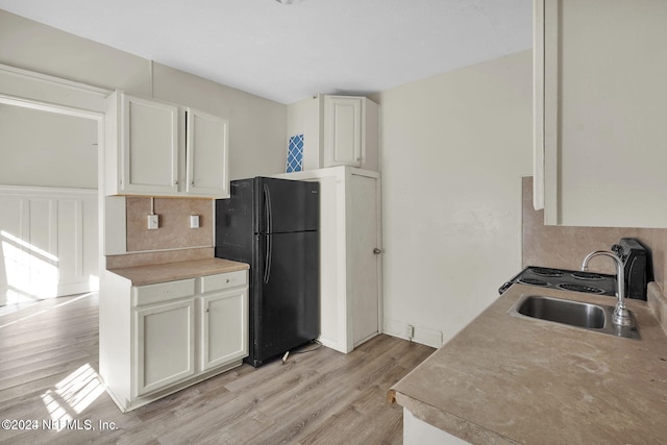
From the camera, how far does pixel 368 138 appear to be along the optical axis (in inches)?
127

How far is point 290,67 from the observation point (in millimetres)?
2797

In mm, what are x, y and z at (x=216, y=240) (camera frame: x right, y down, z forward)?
(-1144, 173, 3021)

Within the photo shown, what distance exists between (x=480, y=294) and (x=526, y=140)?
4.44 ft

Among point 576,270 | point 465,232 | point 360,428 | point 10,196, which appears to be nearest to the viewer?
point 360,428

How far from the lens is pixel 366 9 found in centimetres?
200

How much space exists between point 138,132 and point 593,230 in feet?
11.1

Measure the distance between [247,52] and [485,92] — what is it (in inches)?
80.7

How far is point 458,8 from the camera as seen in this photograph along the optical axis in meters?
2.00

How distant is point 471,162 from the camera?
2.79 meters

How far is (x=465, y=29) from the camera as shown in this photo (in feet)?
7.33

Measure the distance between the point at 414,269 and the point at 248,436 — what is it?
2.02 m

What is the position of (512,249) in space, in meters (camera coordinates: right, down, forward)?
(1.50, 0.23, 2.60)

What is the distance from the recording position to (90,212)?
5.24 meters

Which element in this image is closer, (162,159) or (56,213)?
(162,159)

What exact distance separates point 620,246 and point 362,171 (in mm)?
2010

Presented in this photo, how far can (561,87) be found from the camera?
719 mm

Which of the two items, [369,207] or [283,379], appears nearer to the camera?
[283,379]

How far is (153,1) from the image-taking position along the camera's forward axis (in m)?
1.89

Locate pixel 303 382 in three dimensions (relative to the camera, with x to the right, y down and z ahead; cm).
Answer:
(-23, 124, 239)

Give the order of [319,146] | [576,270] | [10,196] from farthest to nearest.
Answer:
1. [10,196]
2. [319,146]
3. [576,270]

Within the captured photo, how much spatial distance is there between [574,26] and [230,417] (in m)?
2.44

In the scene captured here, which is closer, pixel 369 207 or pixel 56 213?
pixel 369 207
